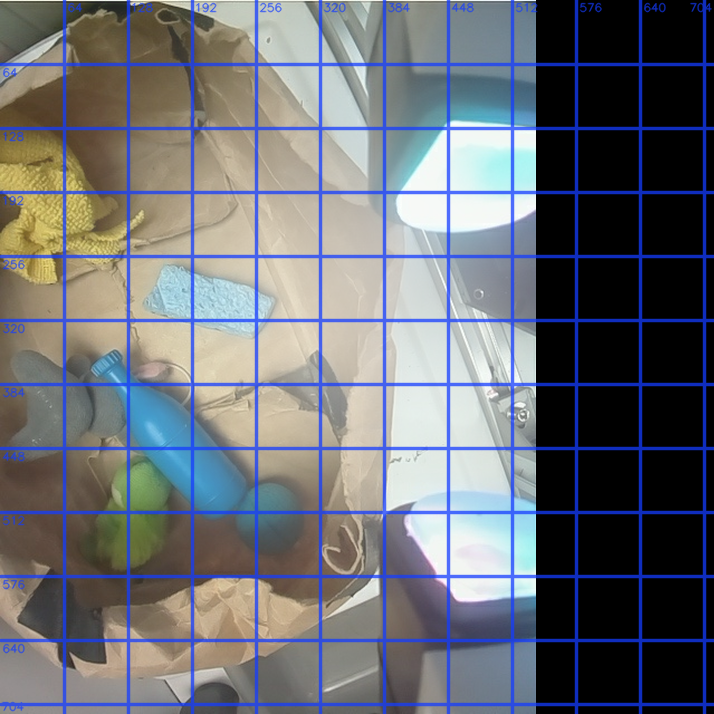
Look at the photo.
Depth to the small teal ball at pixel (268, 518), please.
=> 207 mm.
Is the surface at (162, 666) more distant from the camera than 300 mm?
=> Nope.
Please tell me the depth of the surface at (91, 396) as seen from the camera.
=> 202 mm.
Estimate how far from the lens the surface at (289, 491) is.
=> 219 mm.
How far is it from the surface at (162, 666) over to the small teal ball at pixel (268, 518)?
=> 91 mm.
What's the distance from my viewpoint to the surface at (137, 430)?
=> 198 mm.
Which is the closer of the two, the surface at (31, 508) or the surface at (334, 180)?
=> The surface at (334, 180).
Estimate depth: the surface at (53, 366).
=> 187 mm.
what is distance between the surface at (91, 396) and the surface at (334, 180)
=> 168 mm.
